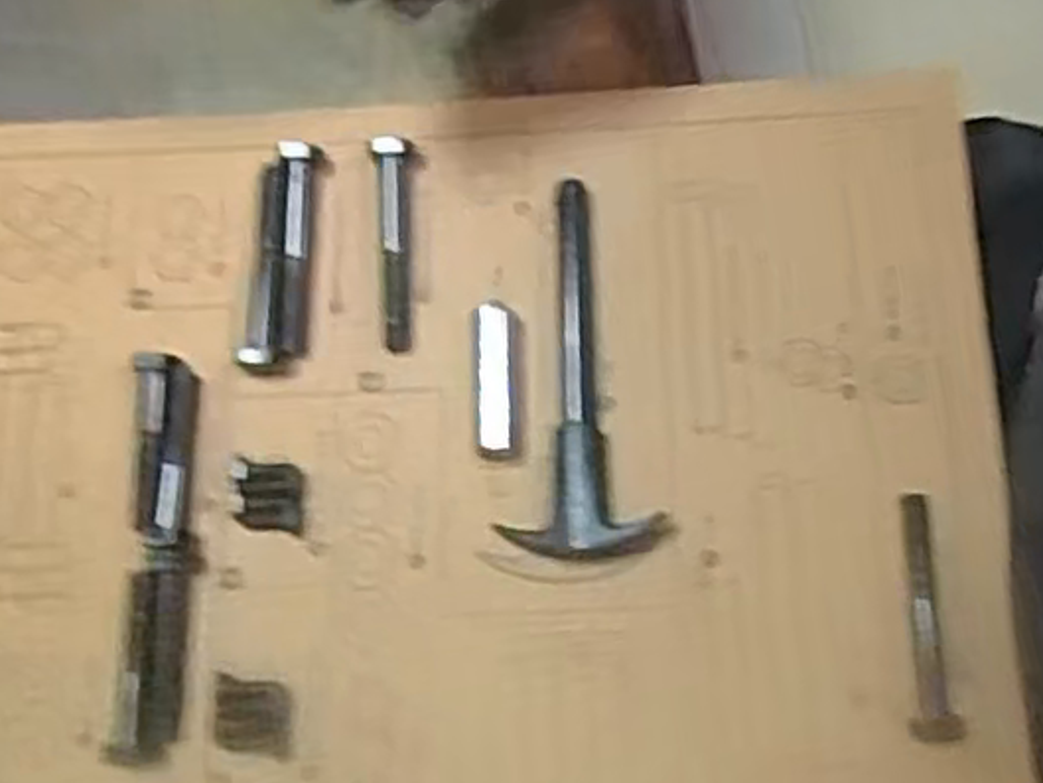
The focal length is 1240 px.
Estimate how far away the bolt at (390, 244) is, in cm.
44.0
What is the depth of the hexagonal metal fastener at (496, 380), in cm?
43.0
